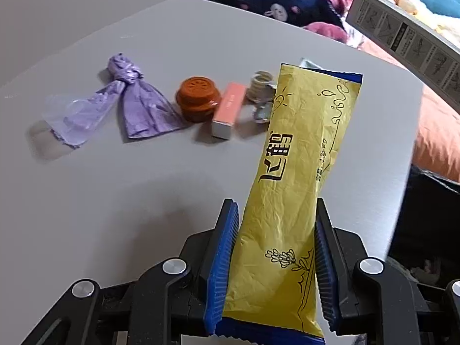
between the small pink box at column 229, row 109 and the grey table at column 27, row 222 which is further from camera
The small pink box.
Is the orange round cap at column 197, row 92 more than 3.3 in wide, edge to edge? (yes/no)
No.
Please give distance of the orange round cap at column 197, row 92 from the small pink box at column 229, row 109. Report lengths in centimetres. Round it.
Roughly 4 cm.
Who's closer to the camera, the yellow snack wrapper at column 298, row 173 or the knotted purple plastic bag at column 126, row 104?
The yellow snack wrapper.
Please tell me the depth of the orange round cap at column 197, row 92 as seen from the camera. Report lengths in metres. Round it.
Roughly 0.28 m.
